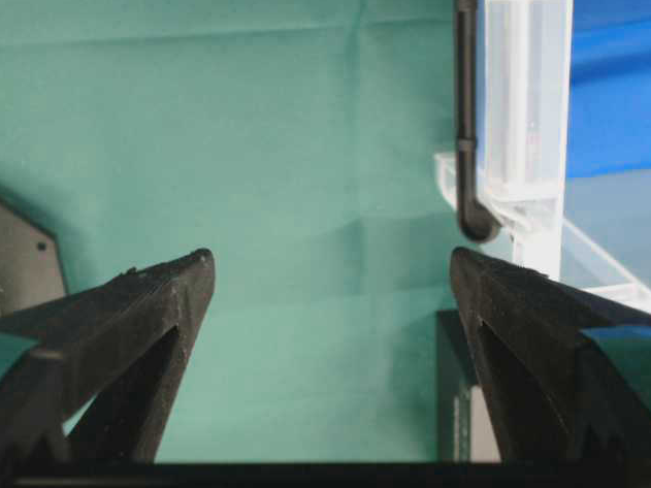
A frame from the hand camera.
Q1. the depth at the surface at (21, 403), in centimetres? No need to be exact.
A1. 9 centimetres

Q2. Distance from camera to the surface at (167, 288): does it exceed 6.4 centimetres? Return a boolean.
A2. True

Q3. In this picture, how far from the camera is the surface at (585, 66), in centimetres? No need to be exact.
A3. 38 centimetres

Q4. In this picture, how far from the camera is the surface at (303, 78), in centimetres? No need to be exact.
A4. 37 centimetres

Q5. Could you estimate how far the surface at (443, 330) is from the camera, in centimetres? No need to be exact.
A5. 43 centimetres

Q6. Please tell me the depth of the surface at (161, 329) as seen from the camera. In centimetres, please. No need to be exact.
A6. 13 centimetres

